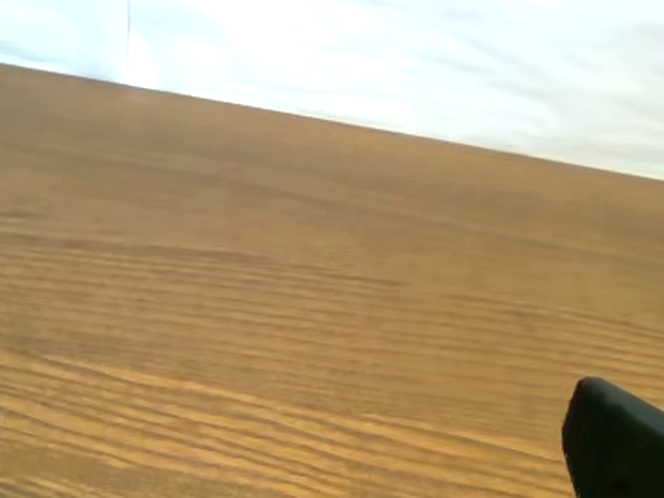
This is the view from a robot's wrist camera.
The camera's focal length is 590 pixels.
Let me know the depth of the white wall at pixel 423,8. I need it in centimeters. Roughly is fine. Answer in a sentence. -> I'd estimate 57 cm.
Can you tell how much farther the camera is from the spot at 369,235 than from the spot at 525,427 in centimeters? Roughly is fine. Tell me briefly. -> by 13 cm
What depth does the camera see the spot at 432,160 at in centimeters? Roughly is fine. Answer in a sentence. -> I'd estimate 60 cm.
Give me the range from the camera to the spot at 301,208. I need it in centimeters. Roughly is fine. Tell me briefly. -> Somewhere near 48 cm.
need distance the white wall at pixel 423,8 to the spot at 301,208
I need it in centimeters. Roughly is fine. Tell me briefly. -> 25 cm
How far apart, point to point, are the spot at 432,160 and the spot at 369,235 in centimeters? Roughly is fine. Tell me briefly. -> About 17 cm apart.
